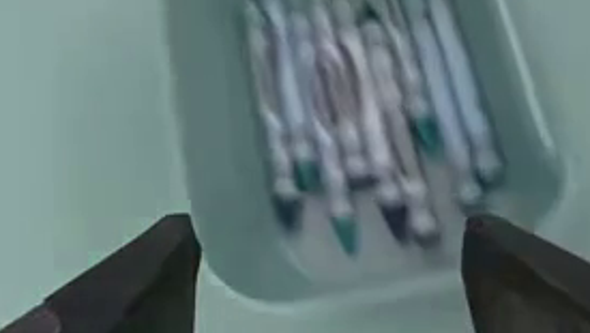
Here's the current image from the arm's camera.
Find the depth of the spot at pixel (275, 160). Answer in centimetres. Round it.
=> 24 centimetres.
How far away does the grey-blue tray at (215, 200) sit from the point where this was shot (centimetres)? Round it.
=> 21 centimetres.
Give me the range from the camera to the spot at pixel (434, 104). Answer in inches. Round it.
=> 9 inches.
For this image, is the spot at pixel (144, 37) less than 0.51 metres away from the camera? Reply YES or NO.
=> YES.
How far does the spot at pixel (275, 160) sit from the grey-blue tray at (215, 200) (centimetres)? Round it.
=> 4 centimetres.
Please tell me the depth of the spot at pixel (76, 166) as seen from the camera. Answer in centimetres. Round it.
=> 27 centimetres.
